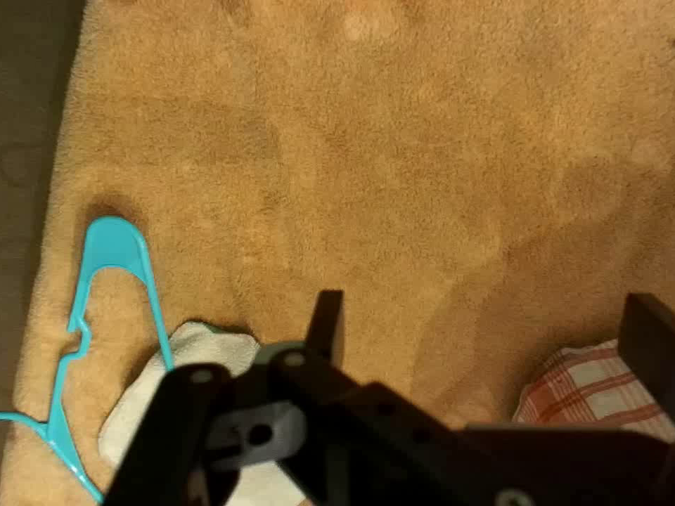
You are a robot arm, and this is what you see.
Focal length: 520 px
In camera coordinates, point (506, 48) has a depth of 35.1 cm.
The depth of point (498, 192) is 38.9 cm.
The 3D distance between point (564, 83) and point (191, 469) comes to 36.5 cm.
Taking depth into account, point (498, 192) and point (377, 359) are 17.5 cm apart.
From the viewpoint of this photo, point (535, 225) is 39.9 cm away.
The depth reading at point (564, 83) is 35.8 cm.
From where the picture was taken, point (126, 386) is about 45.1 cm away.
